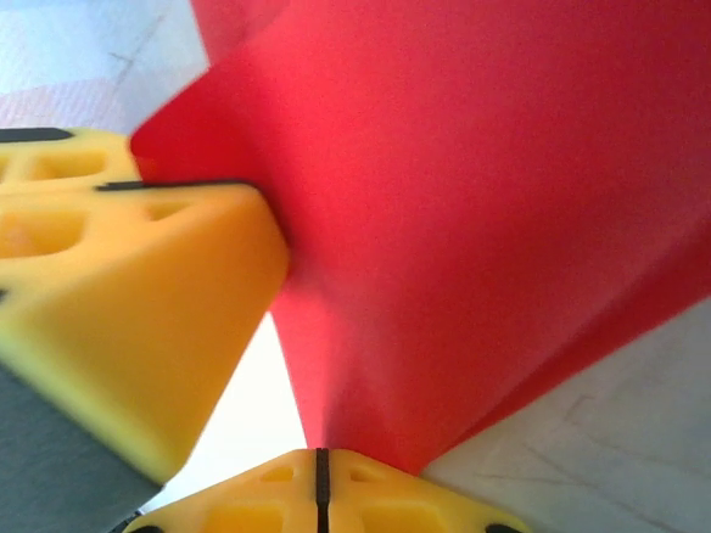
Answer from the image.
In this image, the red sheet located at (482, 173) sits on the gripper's right.
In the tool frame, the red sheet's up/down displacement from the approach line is 6 centimetres up.
